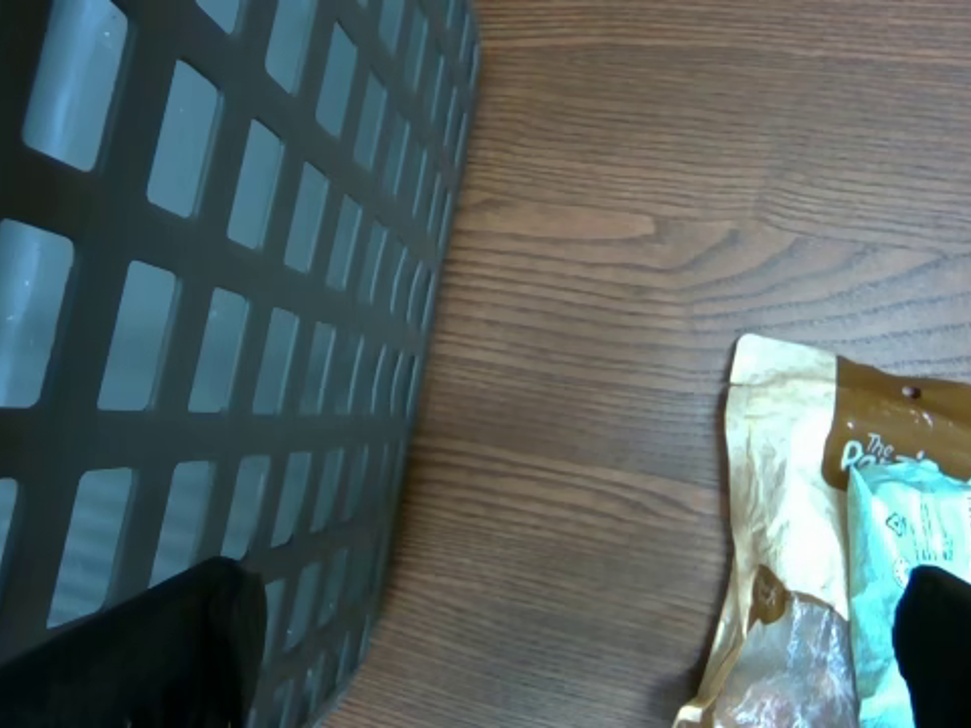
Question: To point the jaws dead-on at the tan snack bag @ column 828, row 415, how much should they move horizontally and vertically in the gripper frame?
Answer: 10.9 centimetres to the right / 6.6 centimetres down.

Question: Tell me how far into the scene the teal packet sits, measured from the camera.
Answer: 24.6 centimetres.

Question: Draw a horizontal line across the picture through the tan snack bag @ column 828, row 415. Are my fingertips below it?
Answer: Yes.

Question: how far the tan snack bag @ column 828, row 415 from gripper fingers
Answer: 20.9 centimetres.

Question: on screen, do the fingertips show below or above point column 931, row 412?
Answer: Below.

